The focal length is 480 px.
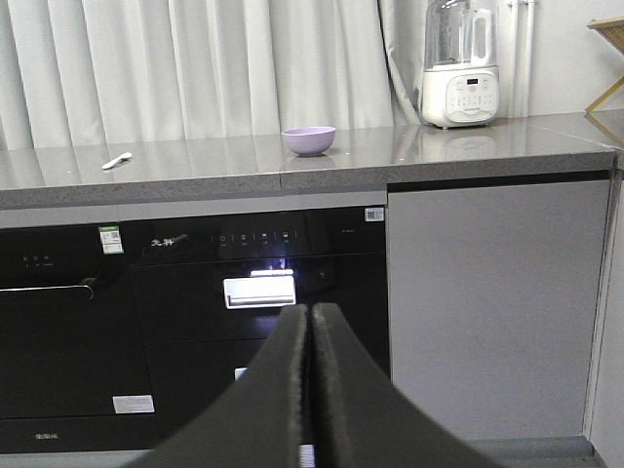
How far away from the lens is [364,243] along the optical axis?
108.2 cm

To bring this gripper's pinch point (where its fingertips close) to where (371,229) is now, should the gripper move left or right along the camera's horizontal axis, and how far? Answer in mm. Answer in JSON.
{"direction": "right", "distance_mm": 135}

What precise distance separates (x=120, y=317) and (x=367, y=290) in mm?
585

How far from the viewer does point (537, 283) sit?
1.095 metres

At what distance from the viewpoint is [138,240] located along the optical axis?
1096 mm

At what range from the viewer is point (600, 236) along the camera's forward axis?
105.6 cm

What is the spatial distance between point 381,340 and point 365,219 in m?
0.308

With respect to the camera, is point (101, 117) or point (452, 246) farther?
point (101, 117)

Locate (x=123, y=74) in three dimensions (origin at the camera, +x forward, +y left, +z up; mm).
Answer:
(1613, 618, 476)

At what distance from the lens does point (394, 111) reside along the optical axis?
161.8 cm

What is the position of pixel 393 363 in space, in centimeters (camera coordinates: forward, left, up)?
(117.5, -19.9, -35.0)

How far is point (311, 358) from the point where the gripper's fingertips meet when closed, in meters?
0.016

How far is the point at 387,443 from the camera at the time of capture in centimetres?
6.5

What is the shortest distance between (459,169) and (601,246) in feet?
1.201

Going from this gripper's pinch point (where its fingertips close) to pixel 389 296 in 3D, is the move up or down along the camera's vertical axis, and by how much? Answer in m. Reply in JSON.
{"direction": "down", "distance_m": 0.151}

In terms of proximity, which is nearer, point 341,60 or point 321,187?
point 321,187

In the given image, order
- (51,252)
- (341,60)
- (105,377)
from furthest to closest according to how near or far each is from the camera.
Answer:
(341,60) > (105,377) > (51,252)

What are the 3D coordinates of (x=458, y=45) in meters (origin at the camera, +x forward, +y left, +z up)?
(1.433, -0.434, 0.509)

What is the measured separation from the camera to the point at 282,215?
1068mm

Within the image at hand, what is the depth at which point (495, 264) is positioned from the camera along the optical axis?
108.4 centimetres

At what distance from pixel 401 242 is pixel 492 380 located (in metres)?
0.429

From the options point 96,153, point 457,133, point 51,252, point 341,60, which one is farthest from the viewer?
point 341,60

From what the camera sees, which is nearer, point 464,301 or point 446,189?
point 446,189

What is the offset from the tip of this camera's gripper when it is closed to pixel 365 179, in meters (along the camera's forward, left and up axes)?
(0.899, -0.114, 0.111)

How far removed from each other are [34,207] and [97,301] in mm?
255

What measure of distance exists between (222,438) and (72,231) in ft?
3.783

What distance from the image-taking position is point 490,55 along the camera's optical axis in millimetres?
1374
